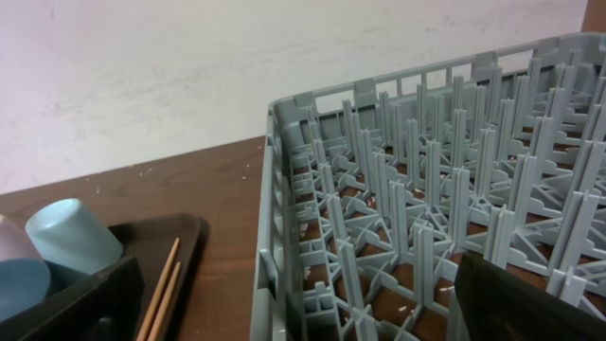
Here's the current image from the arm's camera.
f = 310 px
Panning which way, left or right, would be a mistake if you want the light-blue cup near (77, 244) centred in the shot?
Right.

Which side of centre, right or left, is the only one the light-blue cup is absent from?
Right.

